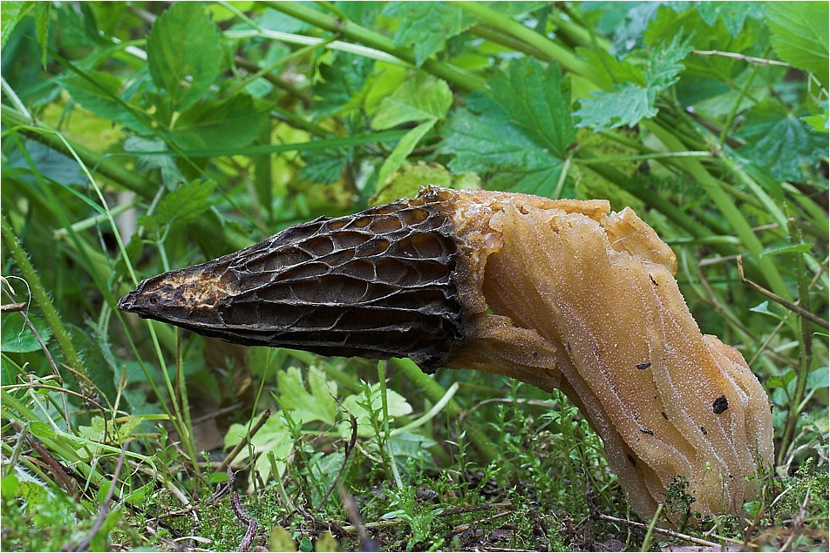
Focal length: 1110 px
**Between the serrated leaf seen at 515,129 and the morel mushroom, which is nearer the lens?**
the morel mushroom

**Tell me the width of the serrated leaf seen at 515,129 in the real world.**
approx. 4.0cm

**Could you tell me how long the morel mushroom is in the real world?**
approx. 13.3cm

